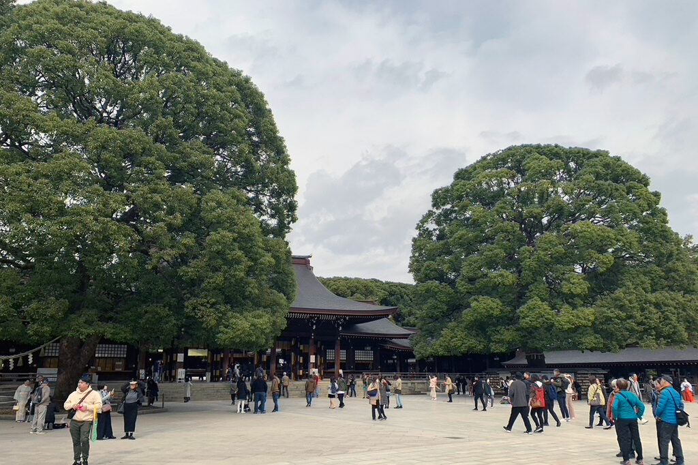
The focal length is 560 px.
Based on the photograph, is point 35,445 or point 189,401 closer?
point 35,445

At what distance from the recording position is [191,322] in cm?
1969

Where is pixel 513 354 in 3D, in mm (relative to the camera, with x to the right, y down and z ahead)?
(11135, 8277, 38219)

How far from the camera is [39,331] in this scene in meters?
16.7

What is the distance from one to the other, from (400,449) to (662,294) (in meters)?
27.0

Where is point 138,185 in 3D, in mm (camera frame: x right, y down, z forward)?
(-6762, -1497, 18109)

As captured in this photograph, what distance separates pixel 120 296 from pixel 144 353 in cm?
1234

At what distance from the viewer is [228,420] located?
18312 millimetres

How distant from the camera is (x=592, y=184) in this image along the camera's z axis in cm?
3431

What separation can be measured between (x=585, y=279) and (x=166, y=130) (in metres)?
25.9

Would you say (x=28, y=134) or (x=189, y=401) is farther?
(x=189, y=401)

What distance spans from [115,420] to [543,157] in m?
28.3

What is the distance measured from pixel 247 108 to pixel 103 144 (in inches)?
283

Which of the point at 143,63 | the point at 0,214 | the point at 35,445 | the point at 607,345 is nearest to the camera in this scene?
the point at 35,445

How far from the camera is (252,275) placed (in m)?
20.1

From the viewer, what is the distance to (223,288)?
19156mm

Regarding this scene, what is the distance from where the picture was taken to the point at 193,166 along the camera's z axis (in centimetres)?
2025

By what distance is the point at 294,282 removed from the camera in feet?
78.9

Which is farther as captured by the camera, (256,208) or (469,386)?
(469,386)

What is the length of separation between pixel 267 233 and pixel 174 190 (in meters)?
5.24

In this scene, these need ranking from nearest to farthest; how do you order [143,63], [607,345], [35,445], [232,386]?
[35,445]
[143,63]
[232,386]
[607,345]

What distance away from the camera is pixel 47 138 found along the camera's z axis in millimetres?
17953

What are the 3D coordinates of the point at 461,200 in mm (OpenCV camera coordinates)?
(7594, -2179, 38031)
